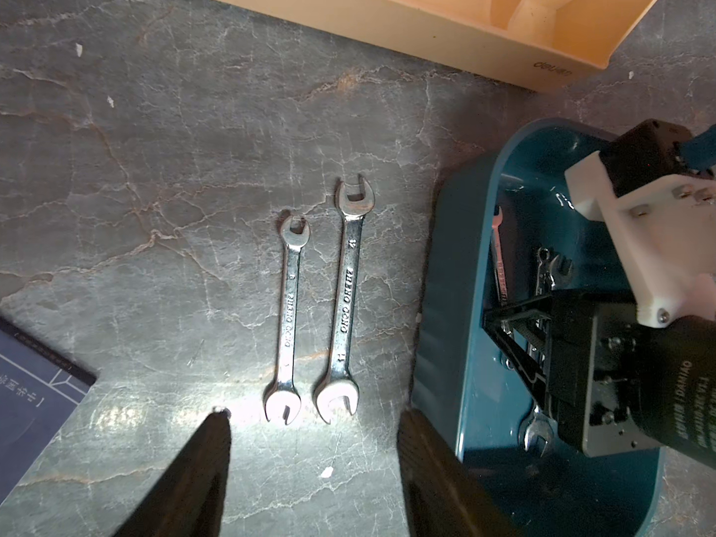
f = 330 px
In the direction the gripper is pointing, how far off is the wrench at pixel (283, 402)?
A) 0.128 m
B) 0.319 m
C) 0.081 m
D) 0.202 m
C) 0.081 m

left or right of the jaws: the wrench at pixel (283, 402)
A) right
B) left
B) left

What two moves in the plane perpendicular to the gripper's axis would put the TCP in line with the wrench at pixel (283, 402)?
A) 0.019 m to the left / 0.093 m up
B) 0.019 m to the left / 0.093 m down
B) 0.019 m to the left / 0.093 m down

